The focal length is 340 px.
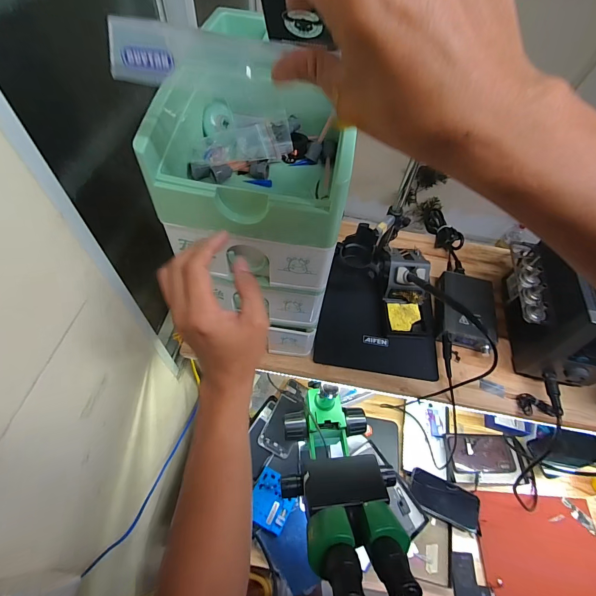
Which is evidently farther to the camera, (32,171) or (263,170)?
(263,170)

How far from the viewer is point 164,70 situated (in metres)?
0.215

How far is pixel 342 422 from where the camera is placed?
58.4cm

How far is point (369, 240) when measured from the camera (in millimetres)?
499

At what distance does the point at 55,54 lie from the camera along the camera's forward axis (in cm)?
34.0

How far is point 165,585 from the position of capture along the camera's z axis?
0.287 m

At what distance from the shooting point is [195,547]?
295 mm

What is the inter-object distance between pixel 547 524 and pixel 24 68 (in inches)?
40.65

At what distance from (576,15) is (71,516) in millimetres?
1803

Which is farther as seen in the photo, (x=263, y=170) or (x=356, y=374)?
(x=356, y=374)

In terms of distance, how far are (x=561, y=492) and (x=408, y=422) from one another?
0.346 meters

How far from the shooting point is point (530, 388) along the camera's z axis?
0.520 metres

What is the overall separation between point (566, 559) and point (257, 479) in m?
0.586

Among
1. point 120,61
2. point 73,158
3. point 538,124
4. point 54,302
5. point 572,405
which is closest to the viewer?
point 538,124

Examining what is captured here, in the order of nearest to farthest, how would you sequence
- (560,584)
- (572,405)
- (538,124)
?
1. (538,124)
2. (572,405)
3. (560,584)

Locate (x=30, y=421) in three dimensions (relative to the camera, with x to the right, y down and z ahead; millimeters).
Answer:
(-252, 116, 322)

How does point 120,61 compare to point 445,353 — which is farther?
point 445,353

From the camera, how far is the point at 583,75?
1.211 m

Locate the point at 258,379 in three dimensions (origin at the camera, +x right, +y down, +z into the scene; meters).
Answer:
(-0.091, 0.188, 0.784)

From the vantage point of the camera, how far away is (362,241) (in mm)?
508

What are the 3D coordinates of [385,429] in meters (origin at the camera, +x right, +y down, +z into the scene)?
(0.193, 0.289, 0.746)

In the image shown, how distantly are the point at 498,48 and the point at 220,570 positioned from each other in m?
0.411

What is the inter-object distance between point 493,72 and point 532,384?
0.524 meters
